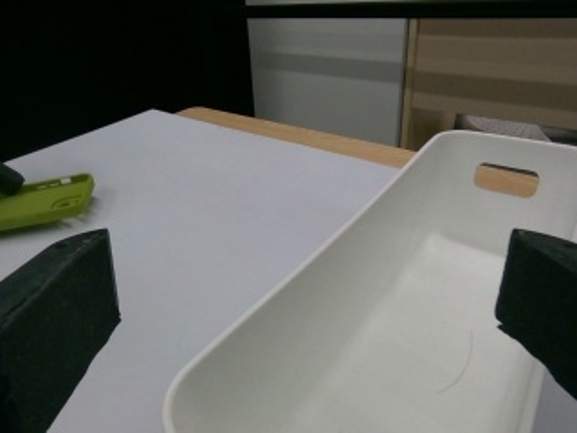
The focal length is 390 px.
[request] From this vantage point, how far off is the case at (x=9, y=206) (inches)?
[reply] 16.2 in
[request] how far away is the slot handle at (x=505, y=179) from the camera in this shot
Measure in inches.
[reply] 17.8 in
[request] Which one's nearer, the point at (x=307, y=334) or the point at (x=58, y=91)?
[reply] The point at (x=307, y=334)
